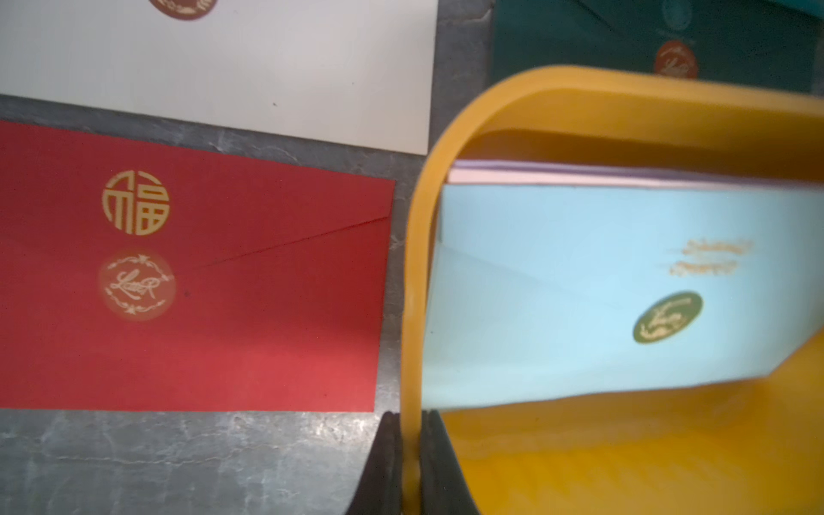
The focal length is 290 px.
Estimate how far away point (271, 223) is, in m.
0.133
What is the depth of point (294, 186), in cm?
13.3
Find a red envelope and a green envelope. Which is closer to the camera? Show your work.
Red envelope: at (193, 272), depth ≈ 12.8 cm
Green envelope: at (742, 41), depth ≈ 17.2 cm
Comparison: 12.8 < 17.2
Closer to the camera: red envelope
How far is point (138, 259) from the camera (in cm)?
12.4
